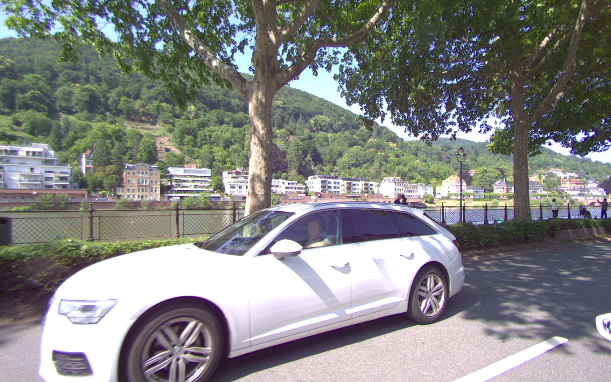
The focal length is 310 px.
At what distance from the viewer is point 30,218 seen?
901 cm

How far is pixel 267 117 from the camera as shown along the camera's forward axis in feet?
26.9

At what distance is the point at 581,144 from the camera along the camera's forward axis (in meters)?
33.4

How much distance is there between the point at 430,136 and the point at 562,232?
32.2 feet

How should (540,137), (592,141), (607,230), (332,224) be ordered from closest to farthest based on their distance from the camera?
(332,224)
(607,230)
(540,137)
(592,141)

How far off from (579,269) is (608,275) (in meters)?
0.63

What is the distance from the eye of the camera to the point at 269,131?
328 inches

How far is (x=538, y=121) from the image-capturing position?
2510cm

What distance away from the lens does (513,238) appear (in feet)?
35.0

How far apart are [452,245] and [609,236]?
14.4m

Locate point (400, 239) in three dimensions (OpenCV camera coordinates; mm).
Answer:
(1110, 529, 3752)

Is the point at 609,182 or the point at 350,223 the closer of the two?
the point at 350,223

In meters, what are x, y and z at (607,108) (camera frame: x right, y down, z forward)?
(24.45, -6.68, 25.55)

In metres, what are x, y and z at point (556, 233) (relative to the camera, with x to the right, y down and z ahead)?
(9.77, 1.50, 12.31)

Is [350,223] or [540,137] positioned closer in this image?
[350,223]

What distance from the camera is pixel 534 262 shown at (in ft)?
24.9

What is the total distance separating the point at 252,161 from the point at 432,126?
51.4 feet

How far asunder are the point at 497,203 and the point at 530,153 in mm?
13240

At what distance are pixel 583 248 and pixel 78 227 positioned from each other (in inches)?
617

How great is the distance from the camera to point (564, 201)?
90.8 feet

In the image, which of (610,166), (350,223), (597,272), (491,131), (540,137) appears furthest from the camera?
(491,131)

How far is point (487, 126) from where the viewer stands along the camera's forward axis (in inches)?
907
